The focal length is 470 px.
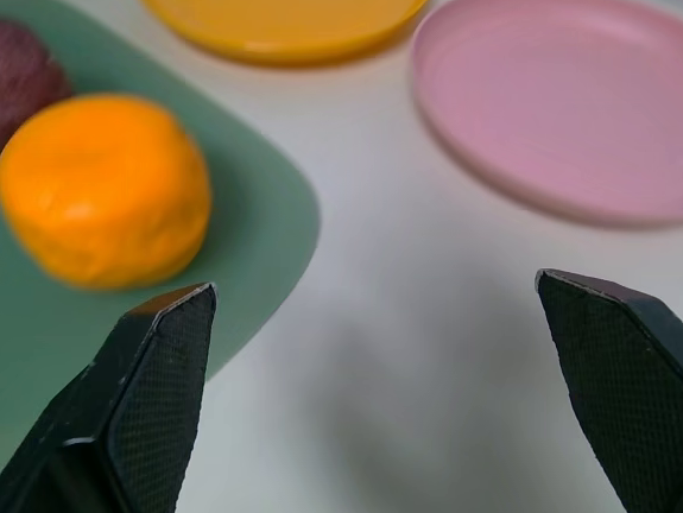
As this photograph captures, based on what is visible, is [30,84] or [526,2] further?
[526,2]

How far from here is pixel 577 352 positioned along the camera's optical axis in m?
0.087

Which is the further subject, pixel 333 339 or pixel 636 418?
pixel 333 339

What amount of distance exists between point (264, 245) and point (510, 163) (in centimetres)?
13.3

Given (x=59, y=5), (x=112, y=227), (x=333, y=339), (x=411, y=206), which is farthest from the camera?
(x=59, y=5)

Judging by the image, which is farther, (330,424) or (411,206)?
(411,206)

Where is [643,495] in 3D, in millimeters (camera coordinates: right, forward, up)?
(45, 69, -35)

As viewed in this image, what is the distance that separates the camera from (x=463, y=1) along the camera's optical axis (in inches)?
12.05

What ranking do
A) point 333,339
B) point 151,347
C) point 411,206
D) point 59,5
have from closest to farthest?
point 151,347 < point 333,339 < point 411,206 < point 59,5

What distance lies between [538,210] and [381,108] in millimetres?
104

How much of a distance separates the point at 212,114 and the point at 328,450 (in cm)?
18.8

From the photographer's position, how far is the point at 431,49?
28.7 cm

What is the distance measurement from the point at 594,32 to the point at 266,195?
0.817 ft

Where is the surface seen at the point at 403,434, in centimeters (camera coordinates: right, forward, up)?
(2.2, 16.5, -6.3)

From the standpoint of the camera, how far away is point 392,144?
0.835ft

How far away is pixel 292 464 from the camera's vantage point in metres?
0.158

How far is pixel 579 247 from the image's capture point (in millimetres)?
220

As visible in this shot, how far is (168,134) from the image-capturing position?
16.6 cm

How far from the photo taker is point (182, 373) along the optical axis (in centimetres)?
7.9

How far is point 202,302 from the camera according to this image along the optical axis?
0.304 ft

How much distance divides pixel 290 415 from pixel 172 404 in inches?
3.93

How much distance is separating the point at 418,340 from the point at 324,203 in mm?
81

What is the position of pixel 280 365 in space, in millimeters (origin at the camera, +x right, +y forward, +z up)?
(-23, 179, -42)
